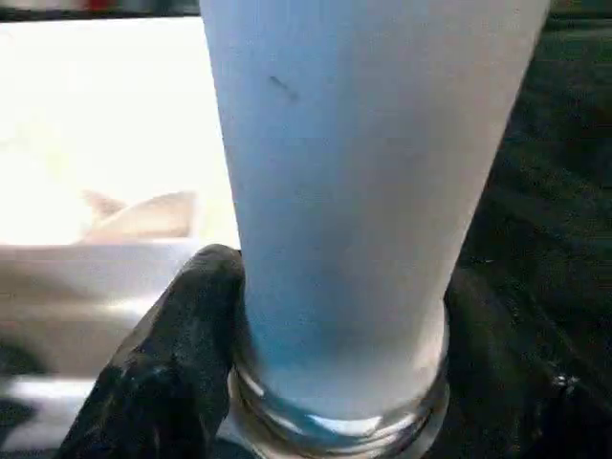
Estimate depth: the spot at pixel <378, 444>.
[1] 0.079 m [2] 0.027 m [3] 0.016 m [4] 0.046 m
1
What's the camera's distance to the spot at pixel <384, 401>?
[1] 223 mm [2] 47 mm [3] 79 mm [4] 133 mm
3
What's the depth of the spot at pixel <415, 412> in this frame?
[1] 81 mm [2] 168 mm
1
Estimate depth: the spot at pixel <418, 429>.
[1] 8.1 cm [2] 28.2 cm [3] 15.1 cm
1
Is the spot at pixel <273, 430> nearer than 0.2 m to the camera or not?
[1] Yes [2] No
1
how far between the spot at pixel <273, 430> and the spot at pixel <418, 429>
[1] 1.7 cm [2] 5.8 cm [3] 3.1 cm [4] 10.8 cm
3
